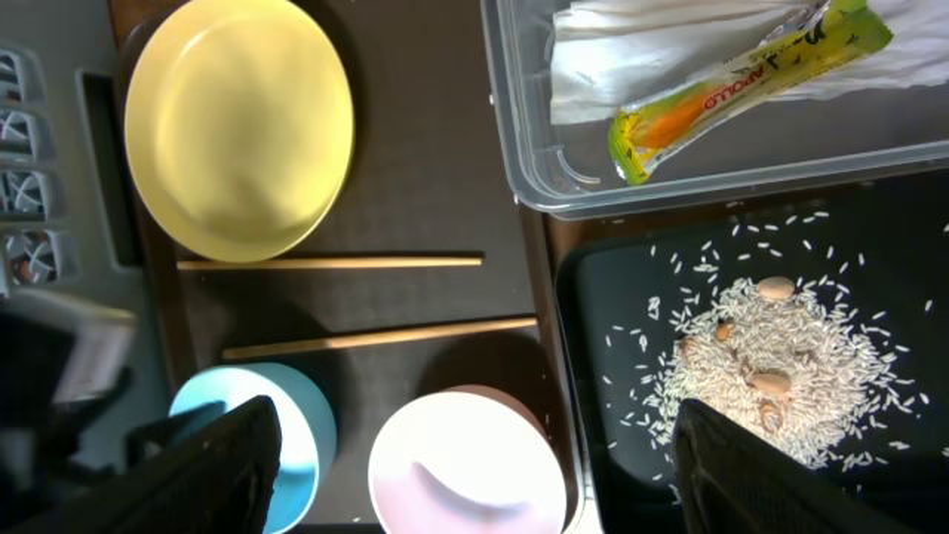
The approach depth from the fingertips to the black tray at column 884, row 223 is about 17.5 centimeters.
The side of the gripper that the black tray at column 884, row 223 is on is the right.
